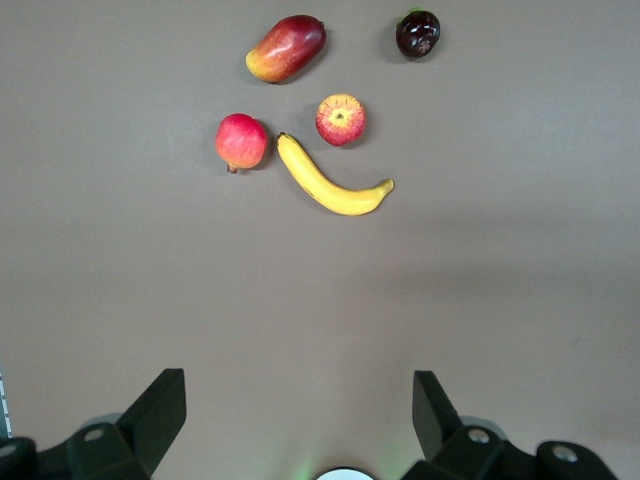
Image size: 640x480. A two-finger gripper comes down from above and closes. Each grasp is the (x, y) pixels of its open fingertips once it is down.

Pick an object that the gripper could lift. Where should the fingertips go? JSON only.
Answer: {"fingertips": [[311, 127], [371, 115]]}

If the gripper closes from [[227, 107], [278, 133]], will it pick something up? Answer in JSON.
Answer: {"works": false, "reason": "slips"}

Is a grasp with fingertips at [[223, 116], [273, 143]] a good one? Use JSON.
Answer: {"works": true}

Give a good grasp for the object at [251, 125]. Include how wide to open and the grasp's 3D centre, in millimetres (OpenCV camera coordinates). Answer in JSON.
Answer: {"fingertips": [[217, 127], [267, 158]], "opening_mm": 88, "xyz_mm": [-122, -153, 583]}

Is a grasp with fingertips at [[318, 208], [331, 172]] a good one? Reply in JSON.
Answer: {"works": true}

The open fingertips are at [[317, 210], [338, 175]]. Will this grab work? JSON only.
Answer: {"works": true}

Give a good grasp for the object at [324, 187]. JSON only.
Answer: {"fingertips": [[317, 207], [332, 172]]}

